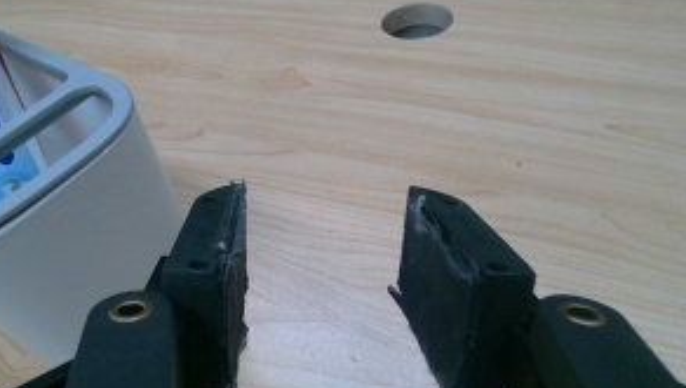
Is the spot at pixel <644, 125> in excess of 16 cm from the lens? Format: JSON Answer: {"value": true}
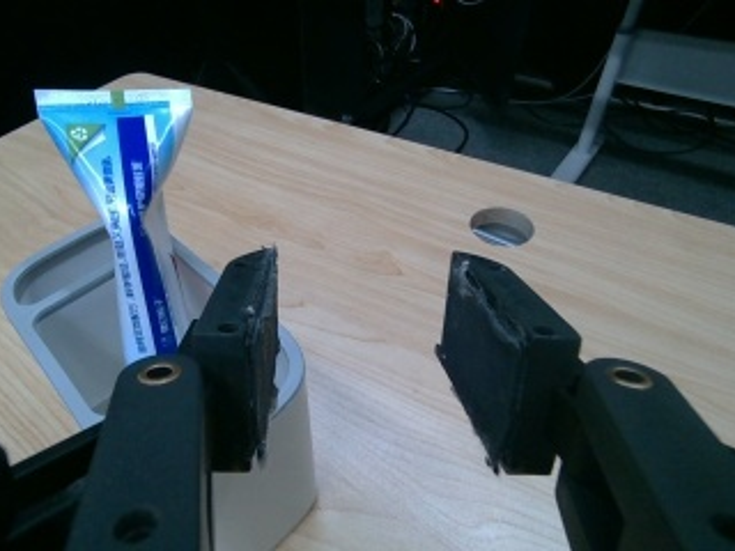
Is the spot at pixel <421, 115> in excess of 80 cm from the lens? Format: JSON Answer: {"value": true}
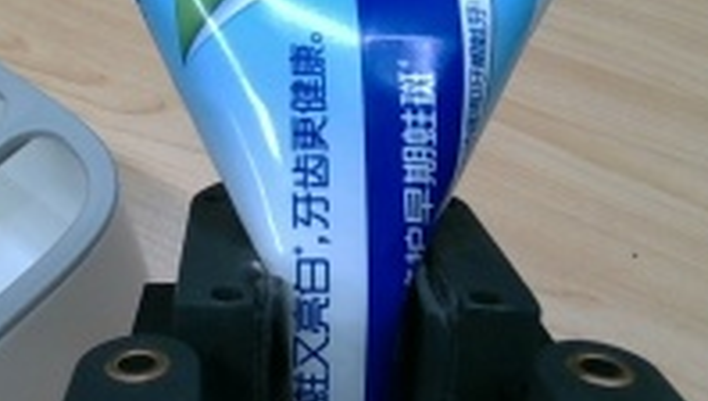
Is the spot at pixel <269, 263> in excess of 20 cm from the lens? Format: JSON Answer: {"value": false}
